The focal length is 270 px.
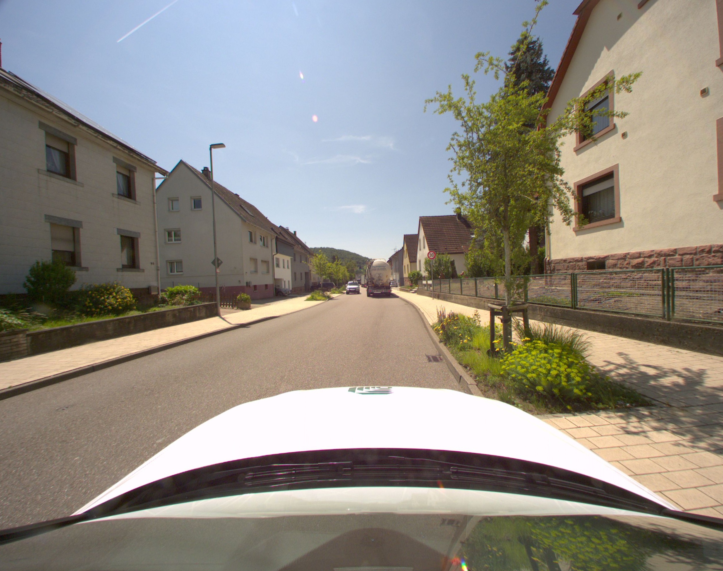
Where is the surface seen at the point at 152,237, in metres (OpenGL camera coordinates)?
(-10.54, 2.28, -13.33)

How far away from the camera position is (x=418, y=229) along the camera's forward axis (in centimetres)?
3607

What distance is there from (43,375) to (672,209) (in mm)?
13661

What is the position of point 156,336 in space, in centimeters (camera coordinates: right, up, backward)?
(-610, -150, -784)

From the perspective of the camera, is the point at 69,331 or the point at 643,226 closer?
the point at 69,331

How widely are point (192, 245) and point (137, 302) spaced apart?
615 inches

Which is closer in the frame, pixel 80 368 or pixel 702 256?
pixel 80 368

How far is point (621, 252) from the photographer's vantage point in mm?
8112

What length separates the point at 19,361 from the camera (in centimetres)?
532

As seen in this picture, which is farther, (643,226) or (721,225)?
(643,226)

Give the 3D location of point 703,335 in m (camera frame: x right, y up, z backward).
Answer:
(5.12, -0.78, -4.10)

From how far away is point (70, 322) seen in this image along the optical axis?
7092mm

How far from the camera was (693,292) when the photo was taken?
601cm

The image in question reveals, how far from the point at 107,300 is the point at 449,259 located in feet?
78.2

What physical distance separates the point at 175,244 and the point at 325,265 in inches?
515

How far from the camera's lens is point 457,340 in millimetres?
6001

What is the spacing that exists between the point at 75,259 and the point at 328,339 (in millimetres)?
10345

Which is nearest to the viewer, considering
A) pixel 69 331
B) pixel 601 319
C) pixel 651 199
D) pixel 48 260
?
pixel 601 319

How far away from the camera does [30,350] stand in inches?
230

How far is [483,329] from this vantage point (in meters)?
6.16

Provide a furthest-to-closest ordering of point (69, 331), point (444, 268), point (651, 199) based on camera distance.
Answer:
point (444, 268) > point (651, 199) > point (69, 331)

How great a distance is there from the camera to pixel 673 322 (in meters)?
4.49

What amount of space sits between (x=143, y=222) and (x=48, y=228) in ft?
13.1
